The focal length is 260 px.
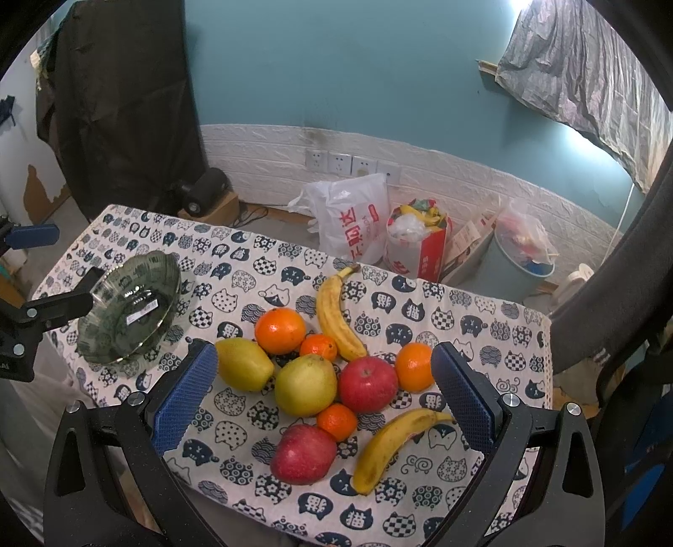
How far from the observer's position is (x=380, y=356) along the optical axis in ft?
1.145

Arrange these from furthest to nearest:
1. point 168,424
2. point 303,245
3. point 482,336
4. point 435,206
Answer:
point 303,245
point 435,206
point 482,336
point 168,424

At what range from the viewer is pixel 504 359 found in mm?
320

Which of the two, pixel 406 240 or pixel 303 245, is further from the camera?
pixel 303 245

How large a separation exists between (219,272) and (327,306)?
192 mm

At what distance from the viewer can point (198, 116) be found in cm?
85.6

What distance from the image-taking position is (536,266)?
56.2 cm

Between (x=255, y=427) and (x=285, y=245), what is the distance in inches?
11.70

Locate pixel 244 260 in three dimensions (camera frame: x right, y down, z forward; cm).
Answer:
(-13.8, -2.1, 42.7)

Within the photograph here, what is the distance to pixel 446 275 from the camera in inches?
32.53

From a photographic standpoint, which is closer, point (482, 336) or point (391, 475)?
point (391, 475)

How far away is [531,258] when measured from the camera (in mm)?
562

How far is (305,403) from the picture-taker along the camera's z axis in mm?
254

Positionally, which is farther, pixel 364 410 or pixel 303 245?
pixel 303 245

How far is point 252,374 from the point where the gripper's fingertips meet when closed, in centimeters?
19.1

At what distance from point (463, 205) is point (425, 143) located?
0.247 meters

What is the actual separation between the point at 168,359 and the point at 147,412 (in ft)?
1.004

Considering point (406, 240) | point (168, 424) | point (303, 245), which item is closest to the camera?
point (168, 424)

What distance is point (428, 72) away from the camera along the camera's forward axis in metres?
0.511

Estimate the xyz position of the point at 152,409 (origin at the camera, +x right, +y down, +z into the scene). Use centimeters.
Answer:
(-5.7, 4.5, 6.3)

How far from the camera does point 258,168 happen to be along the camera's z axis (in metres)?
0.971

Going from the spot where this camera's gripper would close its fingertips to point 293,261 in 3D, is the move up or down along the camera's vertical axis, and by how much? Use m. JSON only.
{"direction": "up", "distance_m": 0.055}

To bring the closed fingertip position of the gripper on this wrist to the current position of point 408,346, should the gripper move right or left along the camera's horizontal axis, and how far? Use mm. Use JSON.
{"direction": "right", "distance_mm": 104}

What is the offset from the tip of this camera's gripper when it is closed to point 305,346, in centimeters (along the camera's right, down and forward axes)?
(-2.6, 5.7, 18.8)

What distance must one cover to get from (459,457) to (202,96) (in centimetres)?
127.9

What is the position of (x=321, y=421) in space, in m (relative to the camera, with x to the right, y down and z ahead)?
(-0.005, 0.168, 0.259)

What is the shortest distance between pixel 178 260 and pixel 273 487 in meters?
0.430
